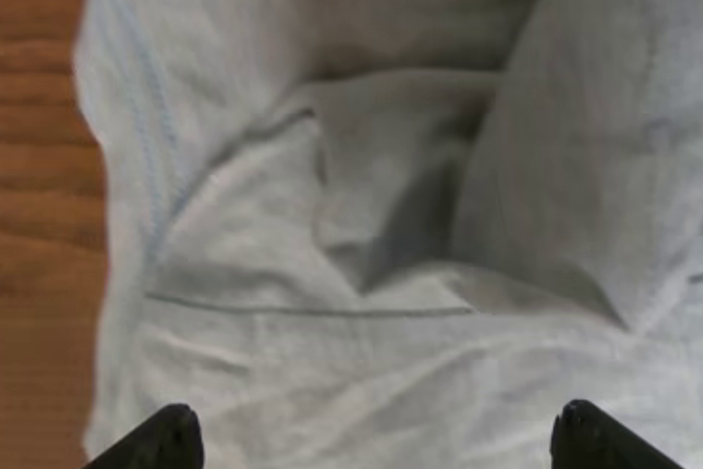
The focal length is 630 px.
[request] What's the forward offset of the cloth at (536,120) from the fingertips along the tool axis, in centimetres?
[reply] 7.5 cm
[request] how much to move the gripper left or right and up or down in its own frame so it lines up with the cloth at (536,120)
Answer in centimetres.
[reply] right 3.9 cm and up 2.6 cm
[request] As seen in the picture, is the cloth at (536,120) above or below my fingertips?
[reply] above
